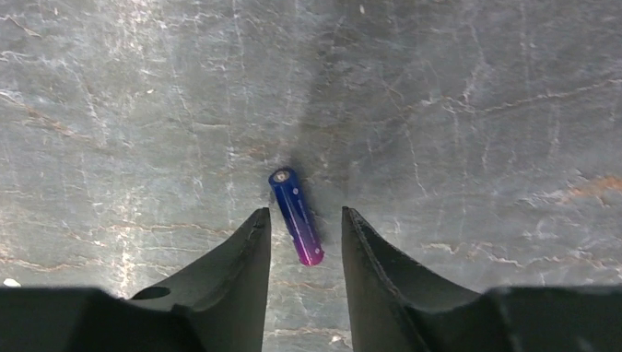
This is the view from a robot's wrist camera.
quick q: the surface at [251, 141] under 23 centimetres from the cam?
Yes
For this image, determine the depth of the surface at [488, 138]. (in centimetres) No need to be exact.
The depth is 14 centimetres.
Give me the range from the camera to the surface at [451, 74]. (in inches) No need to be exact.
Maybe 5 inches.
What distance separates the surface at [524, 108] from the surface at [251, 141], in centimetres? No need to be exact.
Just about 9 centimetres.
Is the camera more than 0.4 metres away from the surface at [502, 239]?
No
